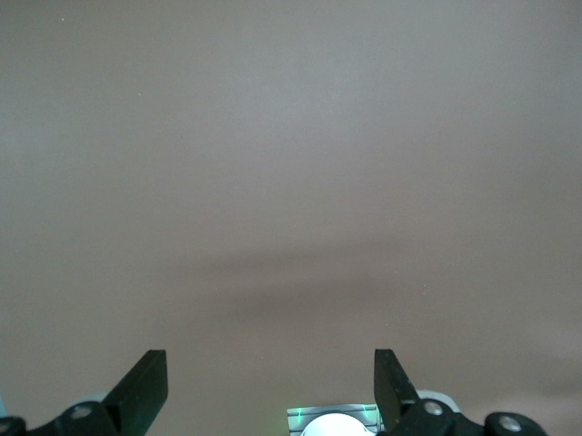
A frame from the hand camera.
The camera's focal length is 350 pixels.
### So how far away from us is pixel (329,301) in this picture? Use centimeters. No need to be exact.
Estimated at 67 cm.

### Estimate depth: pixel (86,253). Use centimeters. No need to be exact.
66 cm, roughly.

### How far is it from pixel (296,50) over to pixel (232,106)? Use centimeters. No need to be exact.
approx 14 cm

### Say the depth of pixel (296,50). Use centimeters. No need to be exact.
Its depth is about 59 cm.

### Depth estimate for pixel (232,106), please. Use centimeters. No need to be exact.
Pixel (232,106) sits about 61 cm away.

